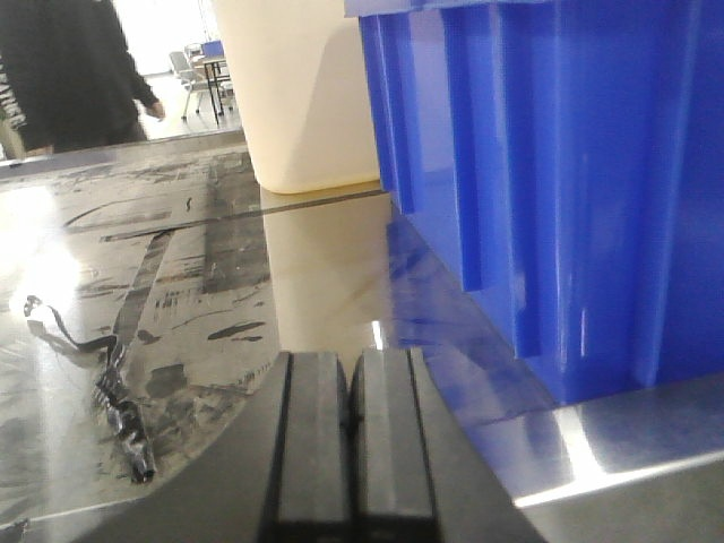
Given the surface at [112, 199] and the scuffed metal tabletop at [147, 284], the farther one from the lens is the surface at [112, 199].
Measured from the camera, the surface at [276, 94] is 523 millimetres away.
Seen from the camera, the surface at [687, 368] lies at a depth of 219 millimetres.
